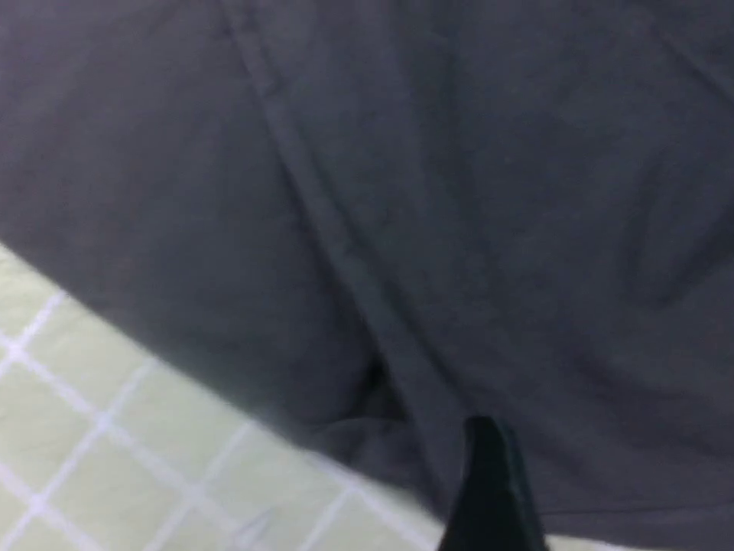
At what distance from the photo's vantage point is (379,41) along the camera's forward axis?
0.996 ft

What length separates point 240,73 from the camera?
30.6 centimetres

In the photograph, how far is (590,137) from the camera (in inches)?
11.44

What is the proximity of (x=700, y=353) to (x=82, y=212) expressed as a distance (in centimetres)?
26.2

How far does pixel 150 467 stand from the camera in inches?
11.12

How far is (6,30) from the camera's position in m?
0.314

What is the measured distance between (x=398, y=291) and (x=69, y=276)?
0.138 m

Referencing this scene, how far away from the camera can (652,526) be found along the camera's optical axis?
26.3cm

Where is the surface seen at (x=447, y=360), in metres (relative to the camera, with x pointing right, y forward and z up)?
(0.033, 0.280, -0.035)

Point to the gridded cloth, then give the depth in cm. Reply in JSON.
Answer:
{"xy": [37, 428], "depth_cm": 28.7}

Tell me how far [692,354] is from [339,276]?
14.6cm

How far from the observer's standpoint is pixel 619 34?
293 mm

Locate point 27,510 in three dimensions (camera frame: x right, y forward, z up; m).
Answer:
(-0.136, 0.282, -0.094)

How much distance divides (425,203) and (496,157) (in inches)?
1.41

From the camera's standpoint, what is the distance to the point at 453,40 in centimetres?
29.9
